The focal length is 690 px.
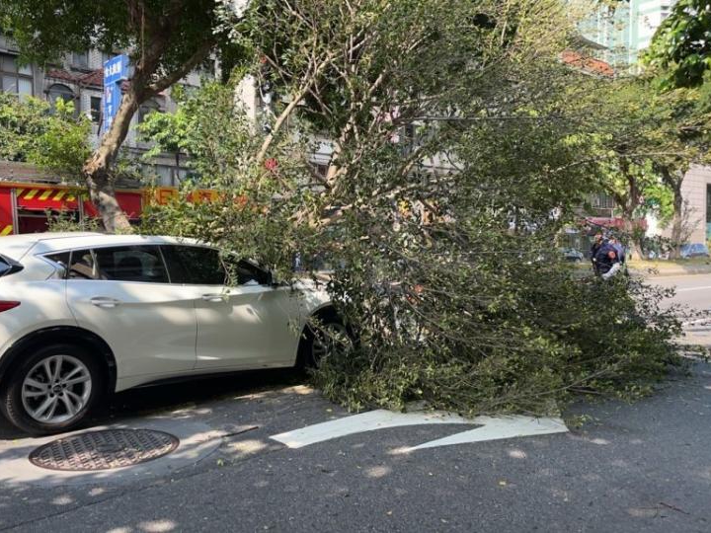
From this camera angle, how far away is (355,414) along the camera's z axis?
5715 millimetres

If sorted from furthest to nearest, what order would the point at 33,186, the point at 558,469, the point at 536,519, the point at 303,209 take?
1. the point at 33,186
2. the point at 303,209
3. the point at 558,469
4. the point at 536,519

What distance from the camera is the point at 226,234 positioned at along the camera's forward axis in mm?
5958

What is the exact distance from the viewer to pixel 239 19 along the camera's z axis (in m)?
7.36

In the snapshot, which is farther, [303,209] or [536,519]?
[303,209]

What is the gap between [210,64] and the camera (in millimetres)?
10908

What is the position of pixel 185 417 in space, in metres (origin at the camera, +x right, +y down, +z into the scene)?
(-1.42, 1.26, 5.73)

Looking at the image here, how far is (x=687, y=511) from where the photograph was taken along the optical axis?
3789mm

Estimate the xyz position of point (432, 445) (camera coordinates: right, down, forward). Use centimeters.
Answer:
(54, 127, 484)

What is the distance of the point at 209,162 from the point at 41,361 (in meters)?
2.31

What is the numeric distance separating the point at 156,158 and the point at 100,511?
2744 cm

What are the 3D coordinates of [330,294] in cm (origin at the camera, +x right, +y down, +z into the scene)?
(-23, 26, 629)

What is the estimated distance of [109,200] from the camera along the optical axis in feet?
30.5

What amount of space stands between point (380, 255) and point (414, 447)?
1.75m

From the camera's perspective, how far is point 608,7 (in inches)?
332

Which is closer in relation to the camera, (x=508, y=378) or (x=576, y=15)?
(x=508, y=378)

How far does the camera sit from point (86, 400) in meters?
5.32

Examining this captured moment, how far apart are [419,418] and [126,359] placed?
240 centimetres

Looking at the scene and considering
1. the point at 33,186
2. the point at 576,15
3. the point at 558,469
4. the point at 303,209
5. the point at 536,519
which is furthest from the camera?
the point at 33,186

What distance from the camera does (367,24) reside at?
6218mm

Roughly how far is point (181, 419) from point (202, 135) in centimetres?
259

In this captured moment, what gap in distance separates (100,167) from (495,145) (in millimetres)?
5501

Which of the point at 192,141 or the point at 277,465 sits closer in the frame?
the point at 277,465
